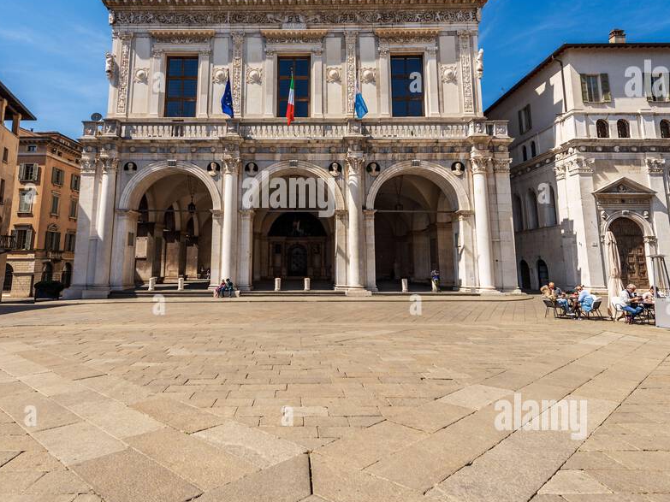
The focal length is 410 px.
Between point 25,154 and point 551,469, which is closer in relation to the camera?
point 551,469

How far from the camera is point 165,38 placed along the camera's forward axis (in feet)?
69.2

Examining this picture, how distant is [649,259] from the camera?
2370cm

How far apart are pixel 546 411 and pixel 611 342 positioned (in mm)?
5745

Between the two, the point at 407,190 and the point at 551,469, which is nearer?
the point at 551,469

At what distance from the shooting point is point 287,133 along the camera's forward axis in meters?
20.8

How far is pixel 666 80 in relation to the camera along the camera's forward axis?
81.7ft

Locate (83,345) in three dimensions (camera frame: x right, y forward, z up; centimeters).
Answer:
(-486, 737, -181)

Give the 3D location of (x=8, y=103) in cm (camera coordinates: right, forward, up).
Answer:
(-2142, 2389, 972)

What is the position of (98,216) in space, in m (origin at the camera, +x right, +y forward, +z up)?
(-11.87, 18.98, 1.74)

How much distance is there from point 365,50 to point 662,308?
17.5 meters

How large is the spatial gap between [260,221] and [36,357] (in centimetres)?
2036

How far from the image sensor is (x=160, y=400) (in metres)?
4.36

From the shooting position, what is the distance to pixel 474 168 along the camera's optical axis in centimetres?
2117

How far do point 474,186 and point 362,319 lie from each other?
12.0 metres

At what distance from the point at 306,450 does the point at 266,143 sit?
18.7m

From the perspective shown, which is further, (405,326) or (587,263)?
(587,263)

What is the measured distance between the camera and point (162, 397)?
4.49 metres

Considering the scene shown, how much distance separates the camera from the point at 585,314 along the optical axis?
13888mm

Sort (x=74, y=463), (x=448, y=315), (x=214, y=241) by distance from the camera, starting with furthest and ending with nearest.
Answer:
(x=214, y=241) > (x=448, y=315) > (x=74, y=463)

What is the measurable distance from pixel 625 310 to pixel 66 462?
14.3 m

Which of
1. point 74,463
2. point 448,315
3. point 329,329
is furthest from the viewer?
point 448,315

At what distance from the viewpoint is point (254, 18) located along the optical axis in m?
21.7
